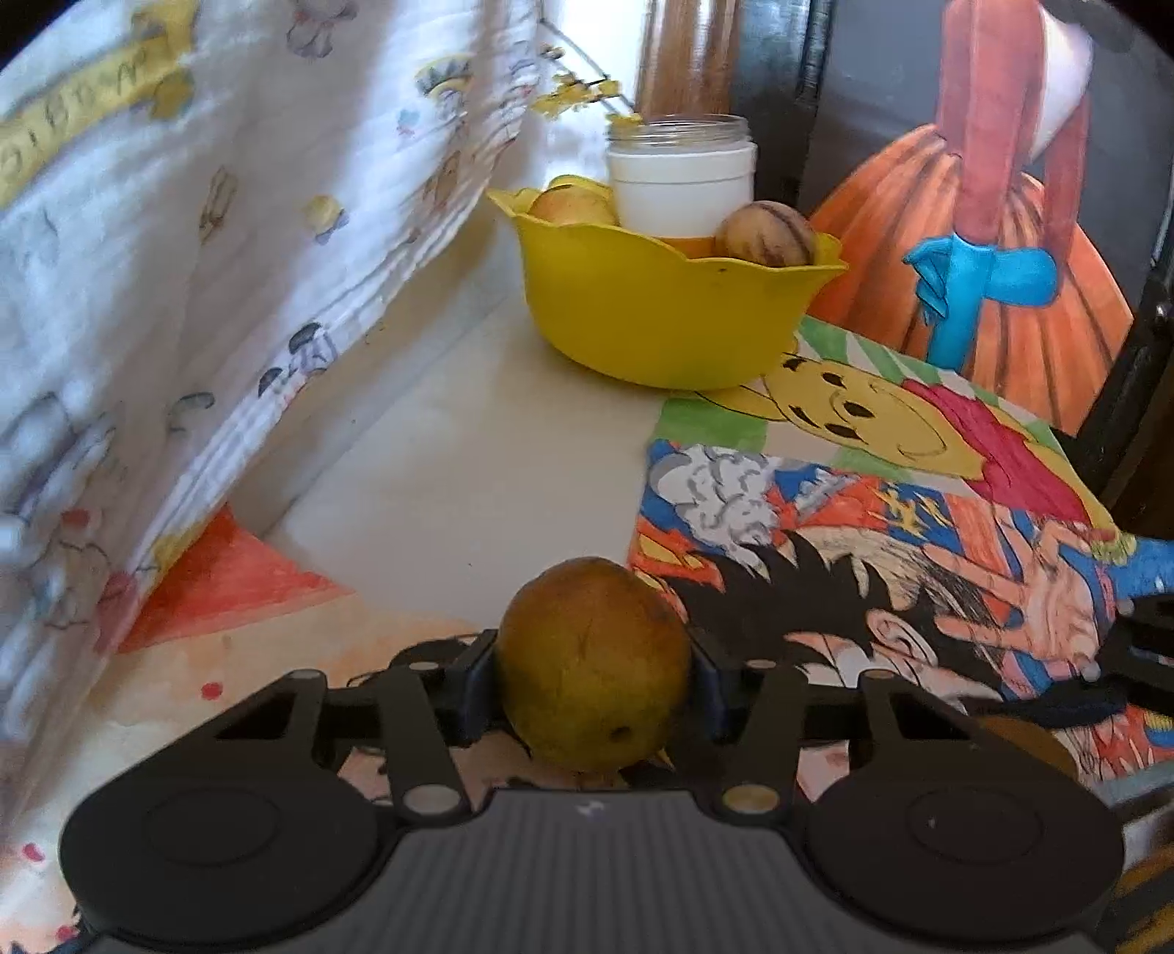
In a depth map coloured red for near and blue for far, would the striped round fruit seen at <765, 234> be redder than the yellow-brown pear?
no
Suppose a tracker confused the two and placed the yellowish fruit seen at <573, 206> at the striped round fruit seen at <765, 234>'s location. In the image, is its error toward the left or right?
right
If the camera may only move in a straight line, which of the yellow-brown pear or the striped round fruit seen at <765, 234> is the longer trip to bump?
the striped round fruit
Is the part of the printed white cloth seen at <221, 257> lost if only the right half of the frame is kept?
yes
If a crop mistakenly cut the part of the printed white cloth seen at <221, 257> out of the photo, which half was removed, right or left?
left
